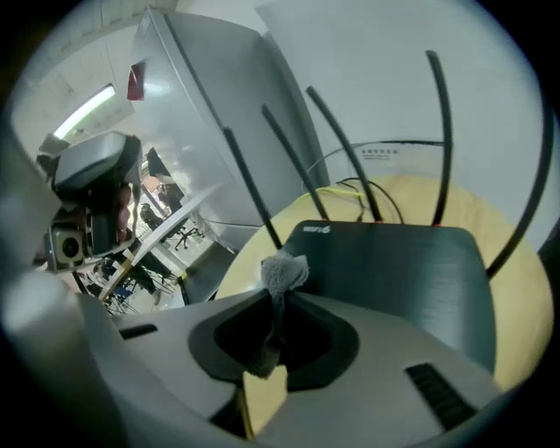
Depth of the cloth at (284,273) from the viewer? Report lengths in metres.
Looks like 0.10 metres.

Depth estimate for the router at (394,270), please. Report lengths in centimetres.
It's roughly 10 centimetres from the lens.

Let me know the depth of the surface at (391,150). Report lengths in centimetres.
Roughly 28 centimetres.

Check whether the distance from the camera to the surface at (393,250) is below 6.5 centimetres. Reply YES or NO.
NO

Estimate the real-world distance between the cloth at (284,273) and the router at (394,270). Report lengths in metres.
I get 0.11 metres.

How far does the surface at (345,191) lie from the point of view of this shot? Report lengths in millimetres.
The depth is 290 millimetres.

